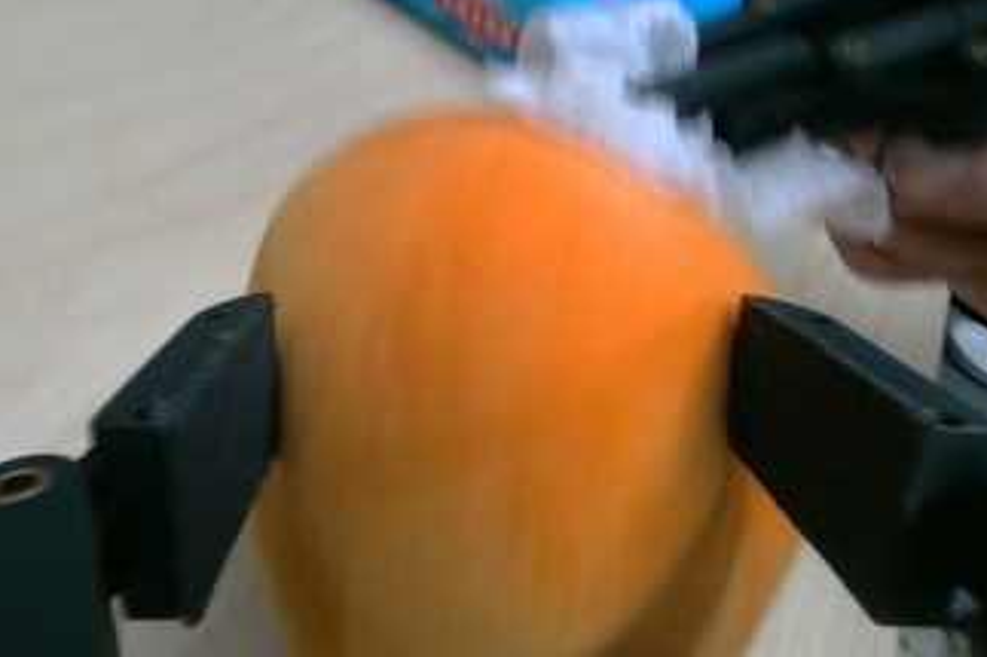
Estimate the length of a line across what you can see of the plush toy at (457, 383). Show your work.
Physical size ≈ 6.5 cm
Edges: (282, 383), (725, 383)
Apparent size = 725 - 282 = 443 px
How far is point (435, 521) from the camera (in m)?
0.086
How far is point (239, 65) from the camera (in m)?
0.302
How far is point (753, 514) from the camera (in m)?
0.104
